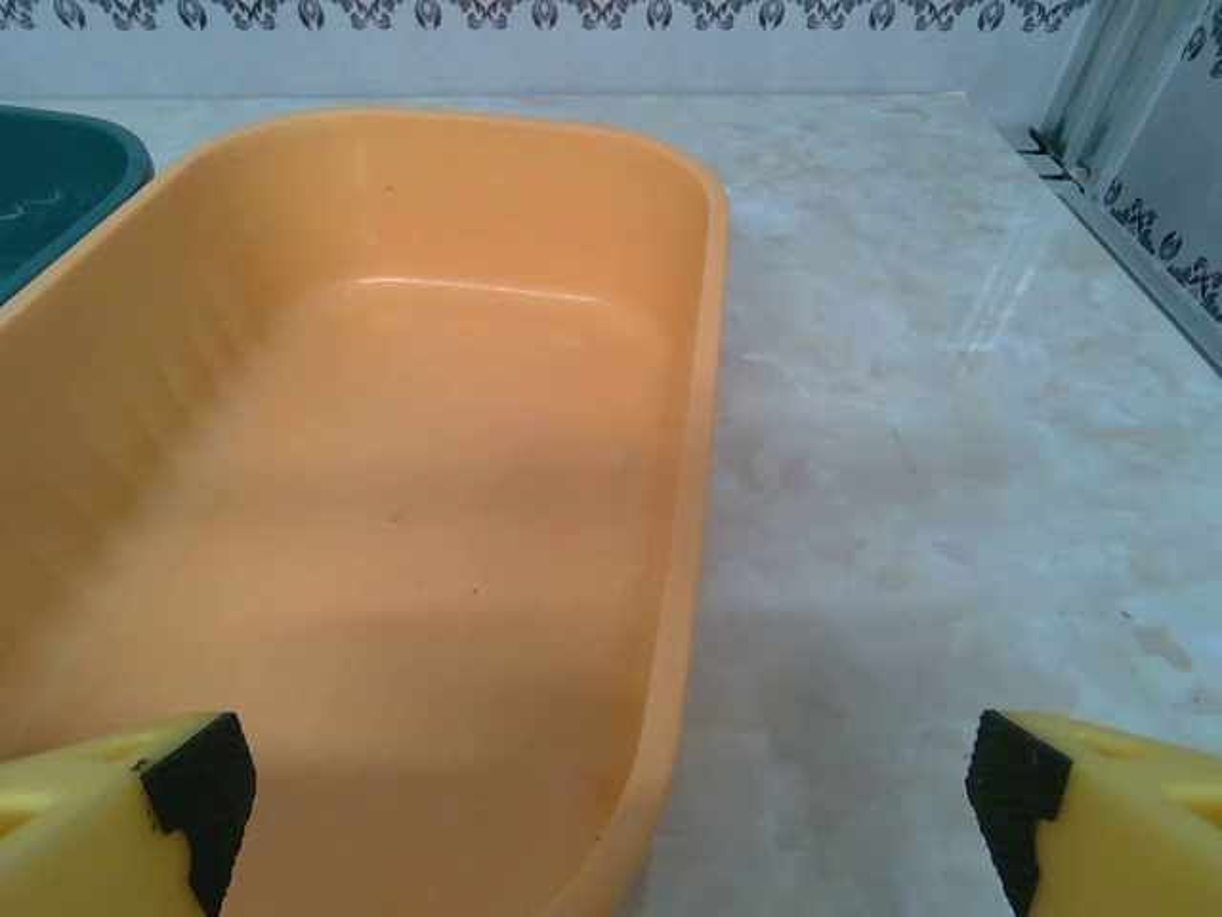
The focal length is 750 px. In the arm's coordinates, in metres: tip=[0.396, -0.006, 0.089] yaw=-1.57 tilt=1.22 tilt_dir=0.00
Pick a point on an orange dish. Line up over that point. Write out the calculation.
Orange dish: pixel (358, 402)
Going straight down, the gripper lands at: (615, 790)
Offset right in the image ≈ -0.082 m
Offset up in the image ≈ 0.145 m
Image right, in the arm's axes = (cos(yaw), sin(yaw)) = (cos(-1.57), sin(-1.57)) = (0.001, -1.000)
Image up, in the arm's axes = (-sin(yaw), cos(yaw)) = (1.000, 0.001)
Move = offset right * image right + offset up * image up = -0.082 * (0.001, -1.000) + 0.145 * (1.000, 0.001) = (0.145, 0.082) m
Target = tip + move = (0.396, -0.006) + (0.145, 0.082) = (0.541, 0.076) m
Distance to move = sqrt(0.145^2 + 0.082^2) = 0.167 m
Lined up before moving (within 0.02 m)? 0.167 >= 0.02, so no
